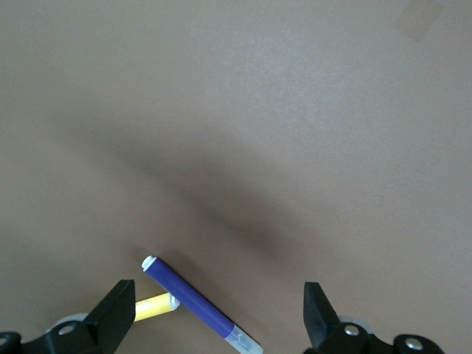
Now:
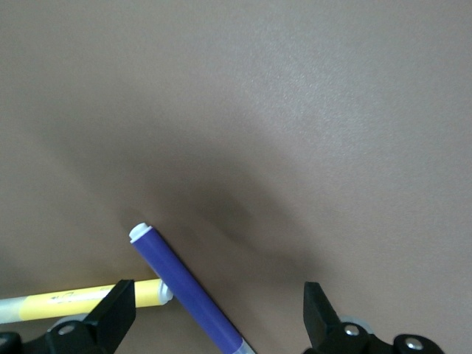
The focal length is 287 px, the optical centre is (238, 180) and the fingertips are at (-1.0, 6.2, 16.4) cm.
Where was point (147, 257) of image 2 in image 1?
[156, 279]
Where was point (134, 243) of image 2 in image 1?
[146, 271]
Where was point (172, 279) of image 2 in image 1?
[178, 293]
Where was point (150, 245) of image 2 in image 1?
[158, 271]
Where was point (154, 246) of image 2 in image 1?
[161, 271]
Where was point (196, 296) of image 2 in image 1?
[197, 302]
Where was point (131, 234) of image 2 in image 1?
[143, 265]
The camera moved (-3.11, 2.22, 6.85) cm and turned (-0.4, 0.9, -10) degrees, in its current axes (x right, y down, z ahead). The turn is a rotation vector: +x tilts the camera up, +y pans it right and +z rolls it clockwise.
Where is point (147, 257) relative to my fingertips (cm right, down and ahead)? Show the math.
In image 1: (156, 279)
Lens distortion: small, but there's too little parallax to triangulate reliably
Estimated depth ≈ 17.0 cm
Right of the camera = (x - centre x) * depth / focal length = (147 - 238) * 17.0 / 287 = -5.4 cm
Down from the camera = (y - centre y) * depth / focal length = (257 - 180) * 17.0 / 287 = 4.6 cm
Offset = (right, down, depth) - fingertips = (-5.4, 4.6, 17.0) - (-1.0, 6.2, 16.4) = (-4.4, -1.6, 0.6) cm
Would the fingertips close on that exact spot? maybe
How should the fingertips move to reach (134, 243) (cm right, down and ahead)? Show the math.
In image 1: (146, 271)
Lens distortion: small
Without the rotation = (146, 271) rotated by (0.4, -0.9, 10) degrees = (127, 252)
Disparity in y = 252 - 243 = 9 px, too small to triangulate
Estimated depth ≈ 16.9 cm
Right of the camera = (x - centre x) * depth / focal length = (134 - 238) * 16.9 / 287 = -6.1 cm
Down from the camera = (y - centre y) * depth / focal length = (243 - 180) * 16.9 / 287 = 3.7 cm
Offset = (right, down, depth) - fingertips = (-6.1, 3.7, 16.9) - (-1.0, 6.2, 16.4) = (-5.1, -2.5, 0.5) cm
Would the fingertips close on that exact spot? no
